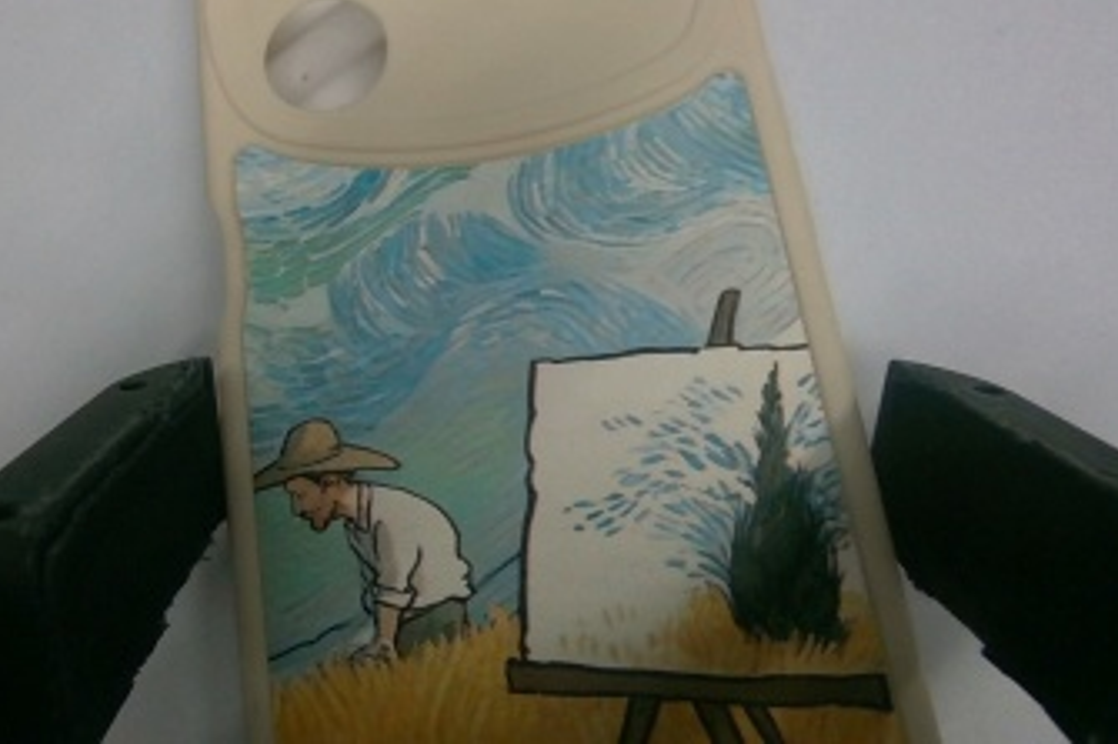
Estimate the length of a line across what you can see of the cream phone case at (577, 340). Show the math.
Actual span ≈ 7.2 cm
Endpoints: (223, 363), (832, 325)
Apparent span = √((832 − 223)² + (363 − 325)²) = 610 px
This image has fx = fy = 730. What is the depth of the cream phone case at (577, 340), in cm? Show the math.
Depth = focal length × actual span ÷ apparent span = 730 × 7.2 ÷ 610 = 8.6 cm
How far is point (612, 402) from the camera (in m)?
0.082
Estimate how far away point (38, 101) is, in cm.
12.4
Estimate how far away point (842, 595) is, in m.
0.077
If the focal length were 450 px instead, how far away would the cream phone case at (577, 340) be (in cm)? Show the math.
Depth = focal length × actual span ÷ apparent span = 450 × 7.2 ÷ 610 = 5.3 cm
